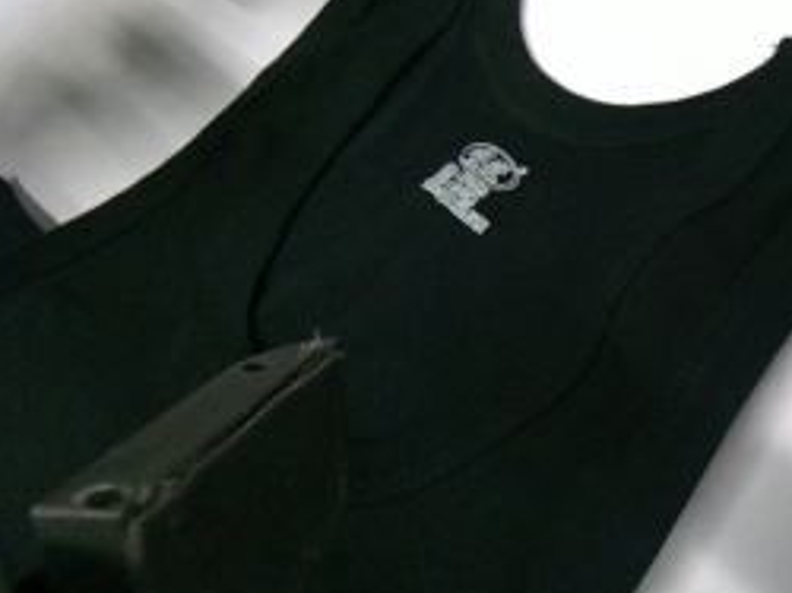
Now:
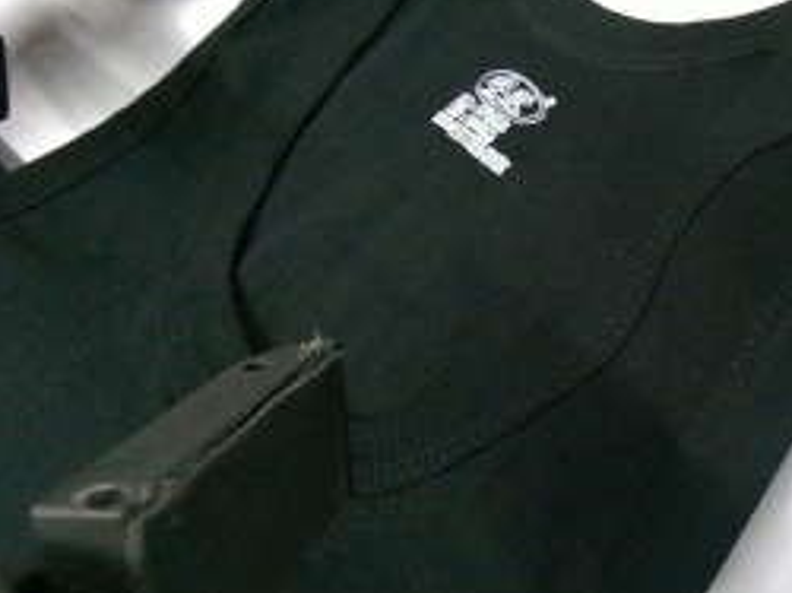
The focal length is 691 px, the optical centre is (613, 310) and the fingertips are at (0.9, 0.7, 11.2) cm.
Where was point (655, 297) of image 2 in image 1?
[606, 337]
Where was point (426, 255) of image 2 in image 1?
[417, 302]
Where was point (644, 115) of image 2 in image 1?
[601, 184]
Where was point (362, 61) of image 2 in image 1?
[361, 134]
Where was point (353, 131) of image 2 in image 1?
[353, 195]
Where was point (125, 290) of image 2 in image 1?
[155, 334]
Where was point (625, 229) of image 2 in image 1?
[583, 281]
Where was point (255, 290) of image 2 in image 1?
[270, 332]
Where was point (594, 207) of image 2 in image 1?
[558, 262]
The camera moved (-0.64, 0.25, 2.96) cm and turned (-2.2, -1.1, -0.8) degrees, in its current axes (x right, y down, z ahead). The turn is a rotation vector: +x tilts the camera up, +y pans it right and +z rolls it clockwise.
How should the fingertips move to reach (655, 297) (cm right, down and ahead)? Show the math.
In image 1: (606, 337)
Lens distortion: small
Corrected for the turn = (606, 337) rotated by (2.2, 1.1, 0.8) degrees = (619, 310)
Parallax in x = 619 - 655 = -36 px
Pixels from centre = 619 - 613 = 6 px
Depth = (focal length × move right - pixels from centre × move ahead) / parallax = (691 × (-0.64) - 6 × 2.96) / (-36) = (-442.24 - 17.76) / (-36) = -460 / (-36) = 12.8 cm
Right of the camera = (x - centre x) × depth / focal length = (655 - 613) × 12.8 / 691 = 0.8 cm
Down from the camera = (y - centre y) × depth / focal length = (297 - 310) × 12.8 / 691 = -0.2 cm
From the fingertips = (right, down, depth) - fingertips = (0.8, -0.2, 12.8) - (0.9, 0.7, 11.2) = (-0.1, -0.9, 1.6) cm
If I closed now, would that point be between the fingertips? no
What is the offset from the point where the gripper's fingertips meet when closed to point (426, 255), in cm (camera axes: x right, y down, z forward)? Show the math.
In image 1: (417, 302)
Lens distortion: small
Corrected for the turn = (417, 302) rotated by (2.2, 1.1, 0.8) degrees = (431, 273)
Parallax in y = 273 - 255 = 18 px
Pixels from centre = 273 - 310 = -37 px
Depth = (focal length × move down - pixels from centre × move ahead) / parallax = (691 × 0.25 - (-37) × 2.96) / 18 = (172.75 - (-109.52)) / 18 = 282.27 / 18 = 15.7 cm
Right of the camera = (x - centre x) × depth / focal length = (426 - 613) × 15.7 / 691 = -4.2 cm
Down from the camera = (y - centre y) × depth / focal length = (255 - 310) × 15.7 / 691 = -1.2 cm
From the fingertips = (right, down, depth) - fingertips = (-4.2, -1.2, 15.7) - (0.9, 0.7, 11.2) = (-5.1, -1.9, 4.5) cm
If I closed now, would that point be between the fingertips? no
